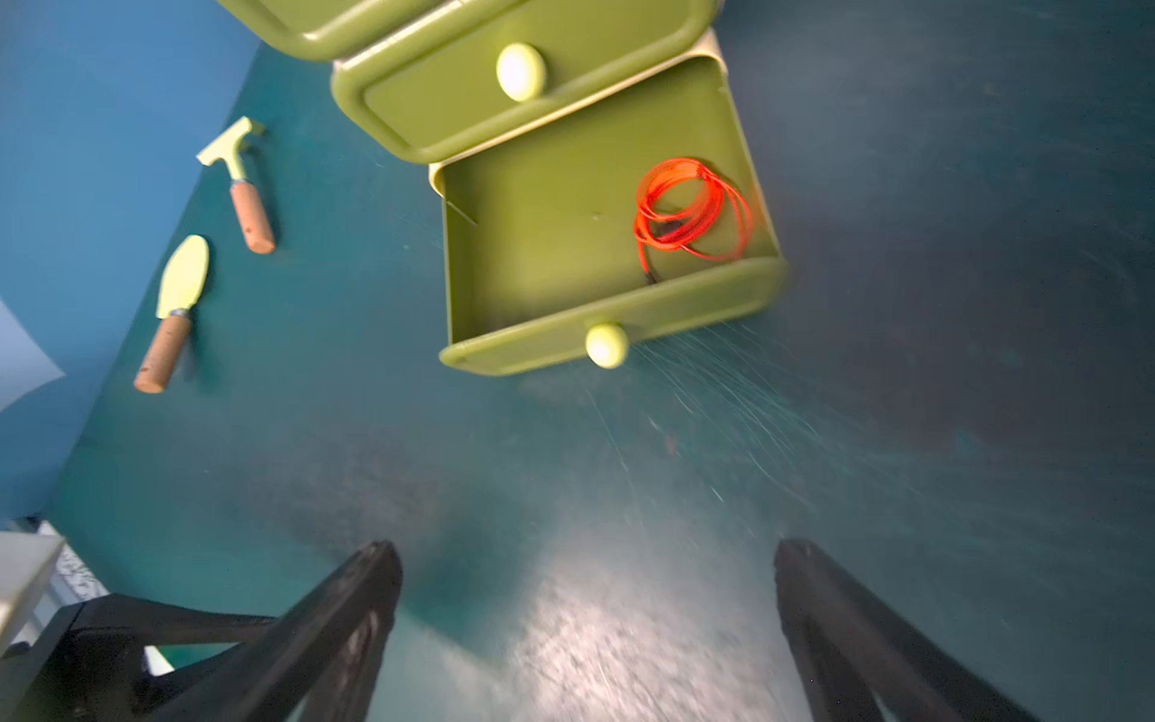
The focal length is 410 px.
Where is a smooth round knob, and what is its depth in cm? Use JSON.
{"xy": [519, 61], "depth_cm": 19.6}
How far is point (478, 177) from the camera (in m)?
0.321
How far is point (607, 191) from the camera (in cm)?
30.0
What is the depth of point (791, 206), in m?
0.257
